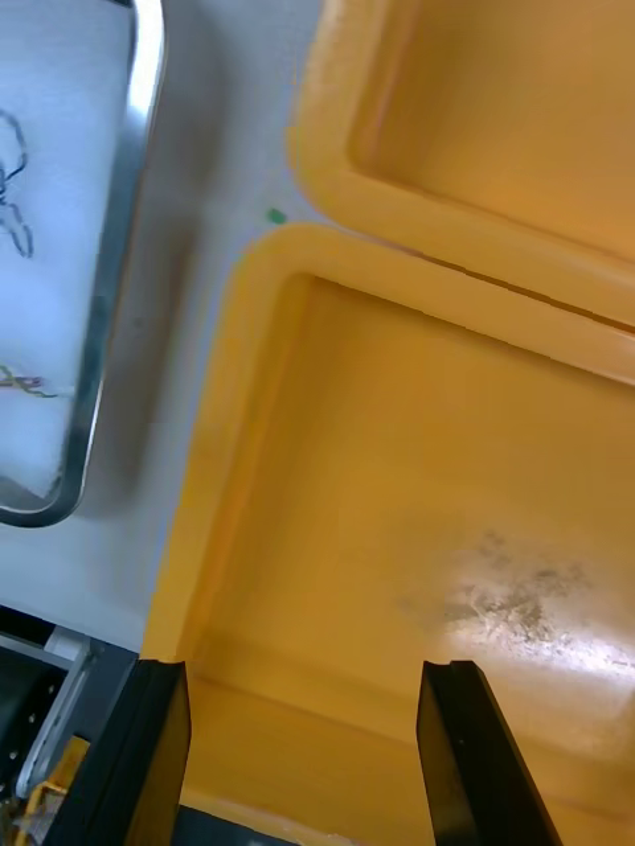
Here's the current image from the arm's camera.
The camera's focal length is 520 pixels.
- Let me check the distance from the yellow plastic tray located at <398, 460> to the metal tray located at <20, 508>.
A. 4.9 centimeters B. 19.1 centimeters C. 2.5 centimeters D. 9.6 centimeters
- B
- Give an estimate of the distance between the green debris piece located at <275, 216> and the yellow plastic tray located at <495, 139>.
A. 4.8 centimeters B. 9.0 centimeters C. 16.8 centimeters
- B
